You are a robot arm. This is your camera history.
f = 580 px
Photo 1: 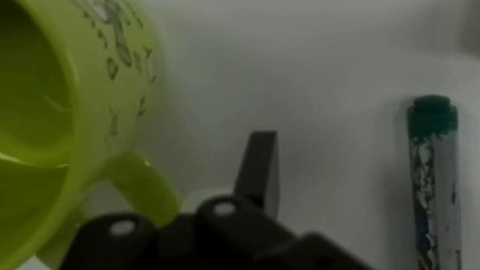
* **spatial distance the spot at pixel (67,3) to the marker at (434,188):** 14.4 cm
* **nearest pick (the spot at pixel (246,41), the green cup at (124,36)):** the green cup at (124,36)
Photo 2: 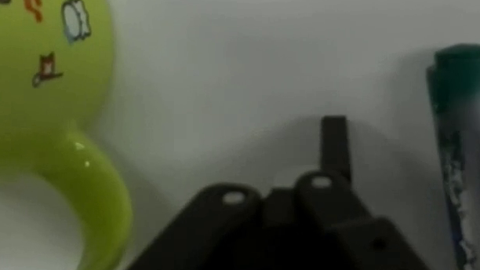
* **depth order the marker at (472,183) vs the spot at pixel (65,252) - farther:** the spot at pixel (65,252)
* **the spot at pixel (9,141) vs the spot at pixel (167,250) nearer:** the spot at pixel (167,250)
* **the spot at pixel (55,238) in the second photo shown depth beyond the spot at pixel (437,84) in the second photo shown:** 5.1 cm
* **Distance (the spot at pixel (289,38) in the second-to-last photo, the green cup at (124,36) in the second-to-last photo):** 6.9 cm
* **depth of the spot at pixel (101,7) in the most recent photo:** 17.3 cm
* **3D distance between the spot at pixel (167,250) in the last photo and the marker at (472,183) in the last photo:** 8.4 cm
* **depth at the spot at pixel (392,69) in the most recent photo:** 16.4 cm
